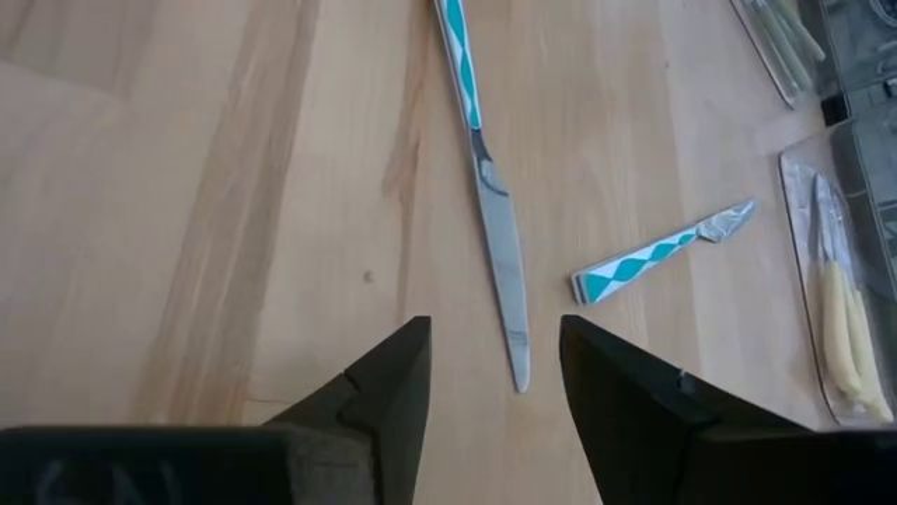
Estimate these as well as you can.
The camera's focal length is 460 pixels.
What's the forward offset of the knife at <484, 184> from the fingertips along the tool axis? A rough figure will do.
0.09 m ahead.

